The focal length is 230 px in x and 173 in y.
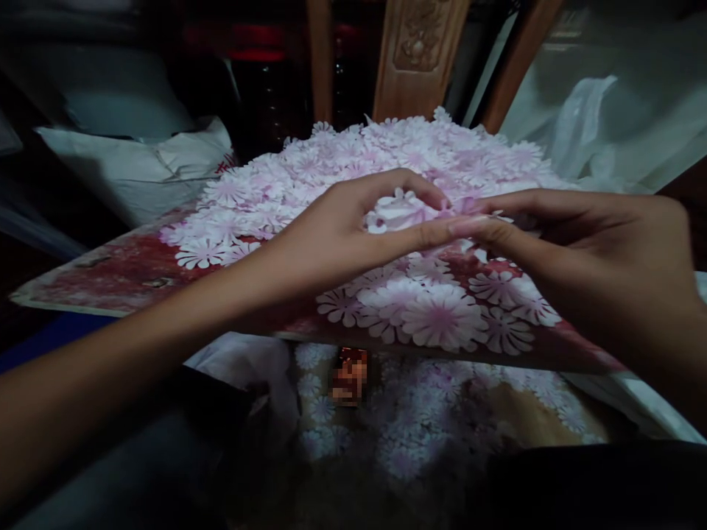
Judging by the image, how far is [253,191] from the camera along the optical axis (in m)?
0.340

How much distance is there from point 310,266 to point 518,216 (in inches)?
5.17

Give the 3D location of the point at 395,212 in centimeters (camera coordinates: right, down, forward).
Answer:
(2.4, -4.1, 13.4)

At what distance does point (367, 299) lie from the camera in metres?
0.214

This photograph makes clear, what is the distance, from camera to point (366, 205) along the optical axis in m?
0.129

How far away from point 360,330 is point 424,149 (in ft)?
1.271

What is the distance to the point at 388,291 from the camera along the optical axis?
0.688ft

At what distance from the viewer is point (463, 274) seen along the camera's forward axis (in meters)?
0.266

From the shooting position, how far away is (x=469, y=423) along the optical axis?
501 mm

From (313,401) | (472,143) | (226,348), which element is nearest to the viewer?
(472,143)

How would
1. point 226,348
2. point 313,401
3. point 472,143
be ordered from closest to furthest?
point 472,143 → point 313,401 → point 226,348

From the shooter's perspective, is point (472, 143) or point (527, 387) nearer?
point (472, 143)

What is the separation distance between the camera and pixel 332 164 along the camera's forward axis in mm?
402

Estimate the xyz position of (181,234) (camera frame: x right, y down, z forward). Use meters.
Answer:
(-0.220, -0.052, 0.298)

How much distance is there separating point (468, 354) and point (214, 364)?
2.037 ft

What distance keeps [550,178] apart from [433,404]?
2.157ft

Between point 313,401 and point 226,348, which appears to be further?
point 226,348

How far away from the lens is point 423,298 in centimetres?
19.3

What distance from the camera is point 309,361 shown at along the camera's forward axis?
1.974ft

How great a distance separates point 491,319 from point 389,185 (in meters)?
0.176

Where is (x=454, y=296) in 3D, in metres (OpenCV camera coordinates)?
(0.087, 0.037, 0.198)

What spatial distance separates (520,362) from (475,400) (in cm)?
50.5

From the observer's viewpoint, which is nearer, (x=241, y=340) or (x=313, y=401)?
(x=313, y=401)
